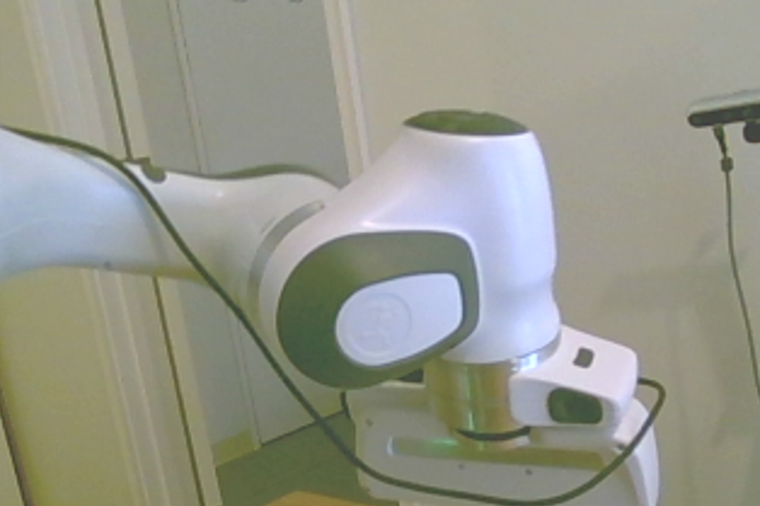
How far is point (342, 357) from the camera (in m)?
0.486
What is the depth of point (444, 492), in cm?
63.4
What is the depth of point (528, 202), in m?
0.511
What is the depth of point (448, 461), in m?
0.620
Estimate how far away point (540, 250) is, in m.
0.526
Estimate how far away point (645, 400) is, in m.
0.591
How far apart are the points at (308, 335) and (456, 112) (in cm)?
15.0
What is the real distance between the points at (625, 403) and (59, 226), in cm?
32.1
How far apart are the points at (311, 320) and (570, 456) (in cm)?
19.9
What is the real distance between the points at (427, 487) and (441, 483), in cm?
1.2
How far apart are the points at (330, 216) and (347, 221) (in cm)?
1.1
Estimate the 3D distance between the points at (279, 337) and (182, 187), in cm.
12.2
